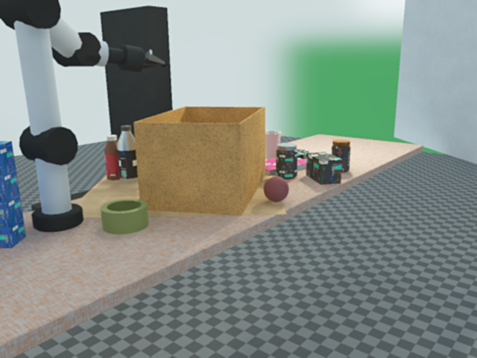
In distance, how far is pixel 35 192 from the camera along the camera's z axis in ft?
12.414

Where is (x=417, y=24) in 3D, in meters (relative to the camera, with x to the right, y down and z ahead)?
(2.250, -1.940, 5.528)

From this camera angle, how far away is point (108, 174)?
1380 mm

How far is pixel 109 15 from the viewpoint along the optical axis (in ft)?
8.007

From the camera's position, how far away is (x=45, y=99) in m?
0.912

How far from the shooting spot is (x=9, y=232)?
2.869 ft

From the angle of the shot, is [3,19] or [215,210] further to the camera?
[215,210]

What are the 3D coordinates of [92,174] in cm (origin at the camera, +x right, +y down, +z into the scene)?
(-145.6, -4.1, 436.2)

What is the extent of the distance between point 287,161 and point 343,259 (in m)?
1.283

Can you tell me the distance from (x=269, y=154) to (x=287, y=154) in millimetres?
269

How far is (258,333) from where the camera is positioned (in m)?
1.789

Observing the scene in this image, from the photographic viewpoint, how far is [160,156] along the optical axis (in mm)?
1055

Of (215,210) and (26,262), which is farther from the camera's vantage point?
(215,210)

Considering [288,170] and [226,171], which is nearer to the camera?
[226,171]

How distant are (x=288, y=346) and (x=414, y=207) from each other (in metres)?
1.976

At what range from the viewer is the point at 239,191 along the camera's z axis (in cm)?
103.6

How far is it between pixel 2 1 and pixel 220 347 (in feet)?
4.492
